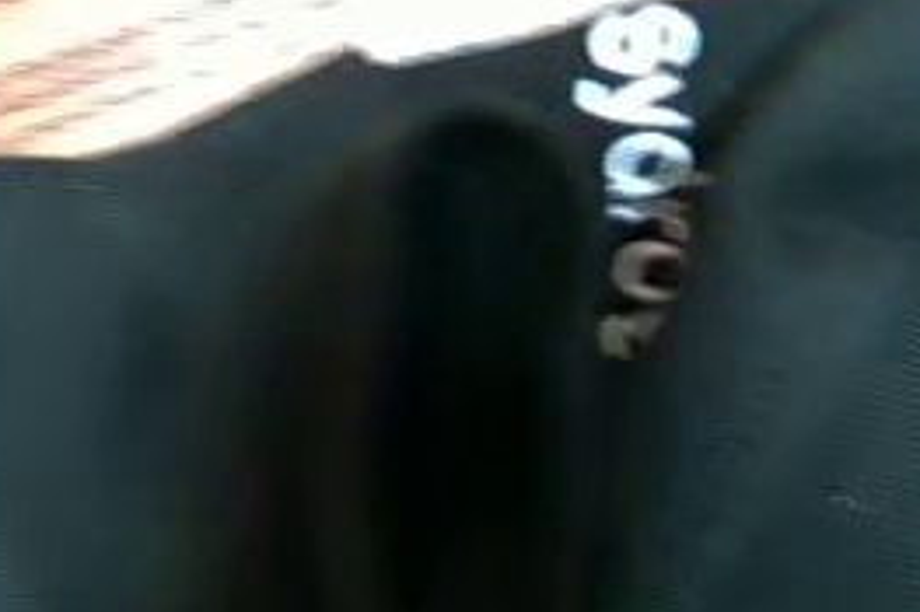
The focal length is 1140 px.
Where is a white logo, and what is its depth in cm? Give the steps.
Position in the image: (645, 43)
Edges: (635, 8), (643, 348)
Apparent size = √((643 − 635)² + (348 − 8)²) = 340 px
True size ≈ 4.4 cm
Depth = focal length × true size / apparent size = 1140 × 4.4 / 340 = 14.8 cm
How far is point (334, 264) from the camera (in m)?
0.141
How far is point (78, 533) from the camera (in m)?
0.149
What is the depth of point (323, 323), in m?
0.141
